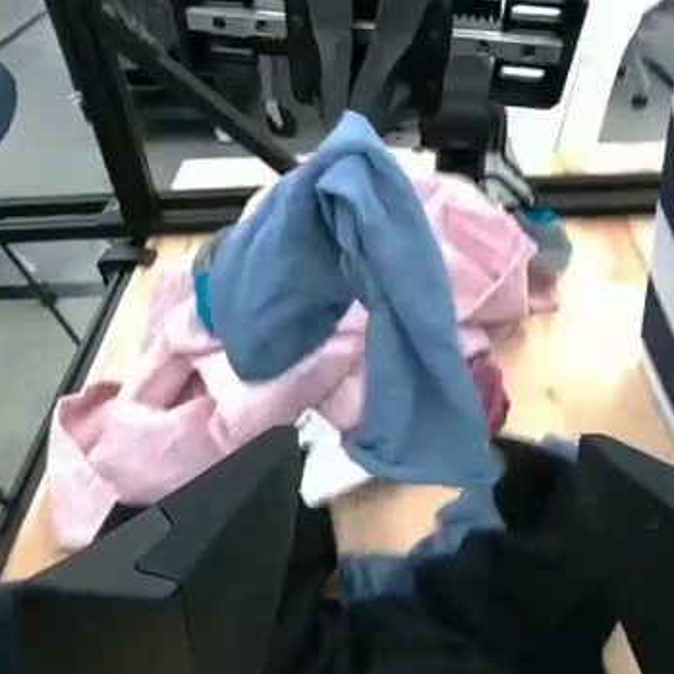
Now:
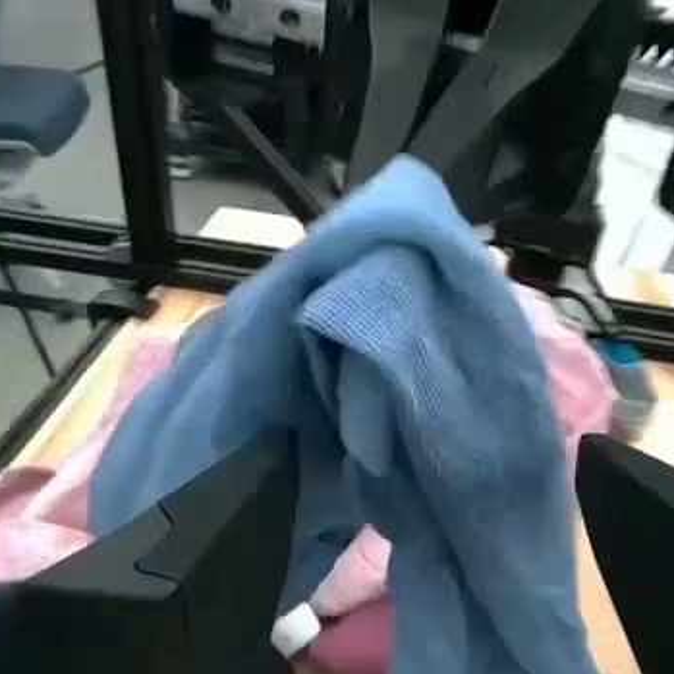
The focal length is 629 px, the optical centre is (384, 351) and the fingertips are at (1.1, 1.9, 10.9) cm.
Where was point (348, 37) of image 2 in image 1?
[302, 36]
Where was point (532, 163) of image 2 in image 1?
[413, 89]
